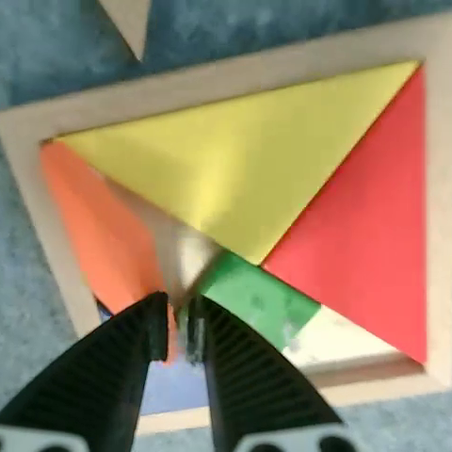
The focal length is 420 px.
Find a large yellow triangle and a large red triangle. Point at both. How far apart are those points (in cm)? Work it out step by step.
Large yellow triangle: at (243, 164), depth ≈ 11.7 cm
Large red triangle: at (364, 245), depth ≈ 12.5 cm
Gap across the image ≈ 4.3 cm
Depth gap = 12.5 − 11.7 = 0.8 cm
Straight-line distance = √(gap across the image² + depth gap²) = √(4.3² + 0.8²) = 4.4 cm
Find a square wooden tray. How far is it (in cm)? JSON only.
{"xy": [25, 199], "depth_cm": 12.3}
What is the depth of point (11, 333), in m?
0.152
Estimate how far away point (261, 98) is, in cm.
11.1
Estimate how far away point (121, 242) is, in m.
0.127
